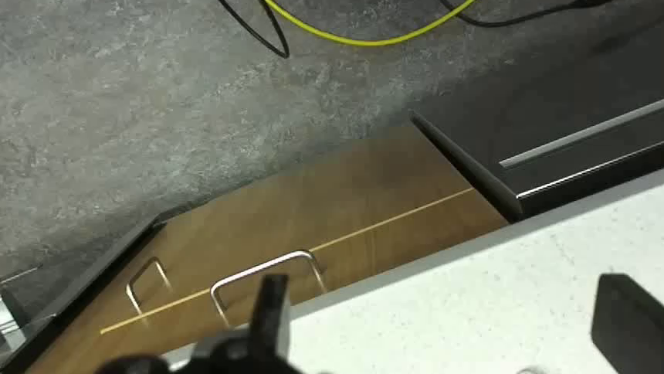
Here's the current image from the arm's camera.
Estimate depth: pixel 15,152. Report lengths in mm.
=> approximately 1329 mm
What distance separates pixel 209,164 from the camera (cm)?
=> approximately 131.4 cm
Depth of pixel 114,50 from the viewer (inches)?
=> approximately 49.4 in
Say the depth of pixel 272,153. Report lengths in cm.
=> approximately 129.8 cm
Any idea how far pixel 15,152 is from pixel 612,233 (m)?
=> approximately 1.324 m
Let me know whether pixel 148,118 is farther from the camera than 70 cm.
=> yes
